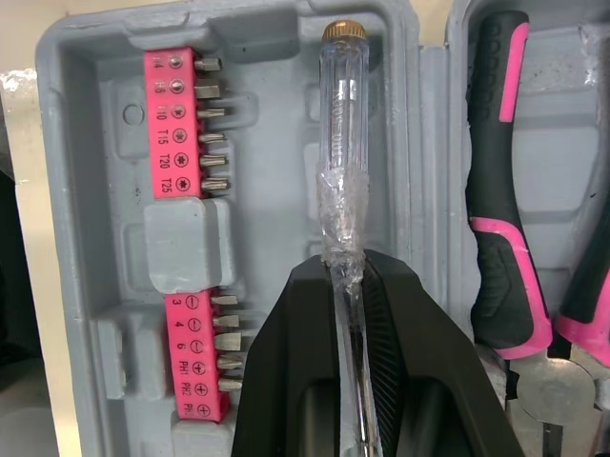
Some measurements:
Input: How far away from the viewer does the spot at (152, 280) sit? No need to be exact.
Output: Looks like 12 cm.
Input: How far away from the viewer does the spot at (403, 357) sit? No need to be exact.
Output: Looks like 6 cm.
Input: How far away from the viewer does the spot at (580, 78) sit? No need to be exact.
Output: Looks like 11 cm.
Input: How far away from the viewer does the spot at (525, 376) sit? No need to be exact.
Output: Looks like 12 cm.
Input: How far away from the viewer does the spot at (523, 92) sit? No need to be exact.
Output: Looks like 11 cm.
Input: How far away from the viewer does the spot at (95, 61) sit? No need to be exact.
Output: Looks like 13 cm.
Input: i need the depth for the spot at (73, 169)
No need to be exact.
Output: The camera is 12 cm from the spot at (73, 169).
